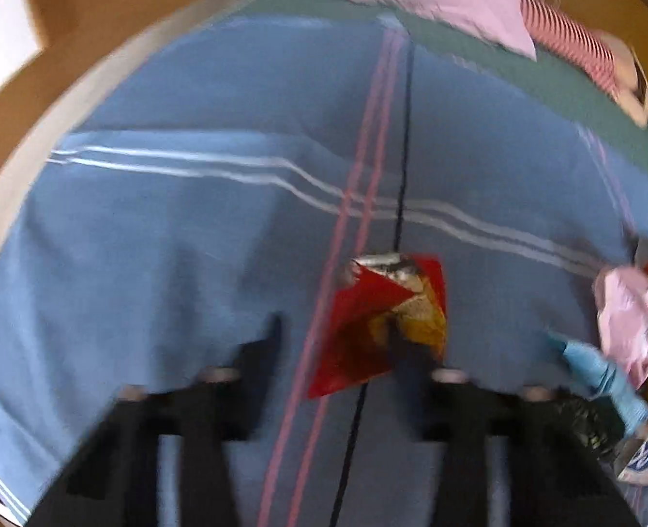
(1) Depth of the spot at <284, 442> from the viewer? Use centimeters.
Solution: Roughly 12.1 centimeters from the viewpoint.
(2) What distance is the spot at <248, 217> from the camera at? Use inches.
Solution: That's 6.5 inches.
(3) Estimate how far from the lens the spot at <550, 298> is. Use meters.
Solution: I'd estimate 0.164 meters.
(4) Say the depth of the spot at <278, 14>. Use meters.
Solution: 0.326 meters.
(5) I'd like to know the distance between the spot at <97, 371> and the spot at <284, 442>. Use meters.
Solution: About 0.109 meters.
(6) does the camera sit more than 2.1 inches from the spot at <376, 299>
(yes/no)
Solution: Yes
